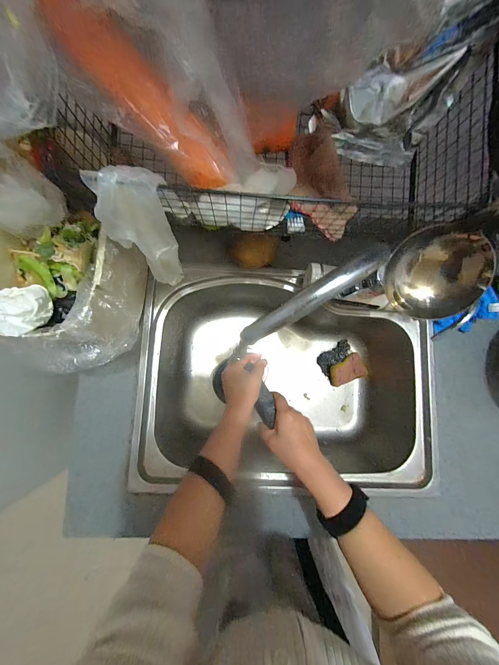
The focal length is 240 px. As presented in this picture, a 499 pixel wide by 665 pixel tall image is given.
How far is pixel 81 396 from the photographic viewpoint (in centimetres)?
45.7

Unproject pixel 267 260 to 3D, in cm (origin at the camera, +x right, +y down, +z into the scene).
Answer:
(3.5, -13.8, 47.3)

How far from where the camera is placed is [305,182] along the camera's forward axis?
271 millimetres

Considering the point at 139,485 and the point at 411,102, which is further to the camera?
the point at 139,485

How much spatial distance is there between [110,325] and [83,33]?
0.24 metres

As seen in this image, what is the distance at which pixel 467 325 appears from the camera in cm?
49.2

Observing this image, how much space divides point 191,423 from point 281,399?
290 mm

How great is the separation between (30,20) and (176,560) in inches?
17.69

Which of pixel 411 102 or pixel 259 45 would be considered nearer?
pixel 259 45

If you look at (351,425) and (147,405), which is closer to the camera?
(147,405)

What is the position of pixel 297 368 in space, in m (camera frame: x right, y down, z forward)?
(0.134, 0.101, 0.681)

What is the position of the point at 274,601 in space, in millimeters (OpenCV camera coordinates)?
(43, 464, 422)

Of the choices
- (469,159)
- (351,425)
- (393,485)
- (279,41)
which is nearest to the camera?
(279,41)

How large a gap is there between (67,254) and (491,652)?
601mm

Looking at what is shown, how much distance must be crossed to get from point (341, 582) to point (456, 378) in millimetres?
437

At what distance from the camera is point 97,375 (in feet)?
1.49

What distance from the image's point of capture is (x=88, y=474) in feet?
1.47

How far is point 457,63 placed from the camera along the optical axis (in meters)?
0.21

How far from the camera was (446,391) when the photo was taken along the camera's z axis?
0.48m

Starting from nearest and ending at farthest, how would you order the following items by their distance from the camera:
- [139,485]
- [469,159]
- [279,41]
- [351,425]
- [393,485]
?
[279,41] → [469,159] → [139,485] → [393,485] → [351,425]

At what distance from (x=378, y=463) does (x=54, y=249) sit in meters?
0.74

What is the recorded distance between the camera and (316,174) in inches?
10.33

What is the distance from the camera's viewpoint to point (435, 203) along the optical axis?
258 mm
